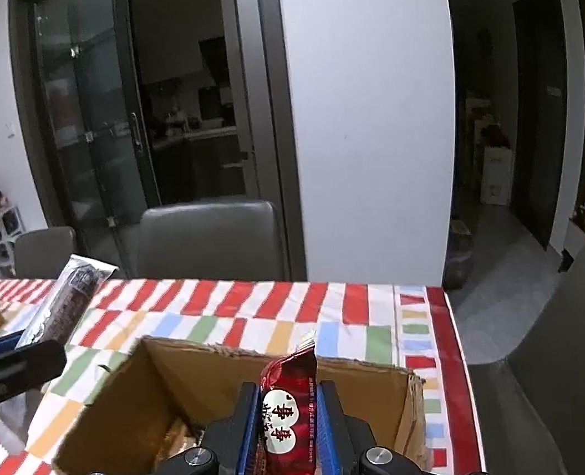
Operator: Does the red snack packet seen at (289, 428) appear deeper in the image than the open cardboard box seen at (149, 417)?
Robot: No
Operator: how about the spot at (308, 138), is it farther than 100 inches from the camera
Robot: No
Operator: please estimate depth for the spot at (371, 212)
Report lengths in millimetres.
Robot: 1316
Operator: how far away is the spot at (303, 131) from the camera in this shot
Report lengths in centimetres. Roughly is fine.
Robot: 124
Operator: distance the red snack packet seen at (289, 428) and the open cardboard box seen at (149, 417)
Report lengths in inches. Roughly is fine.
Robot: 9
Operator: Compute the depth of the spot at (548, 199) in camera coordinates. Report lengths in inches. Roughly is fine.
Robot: 84
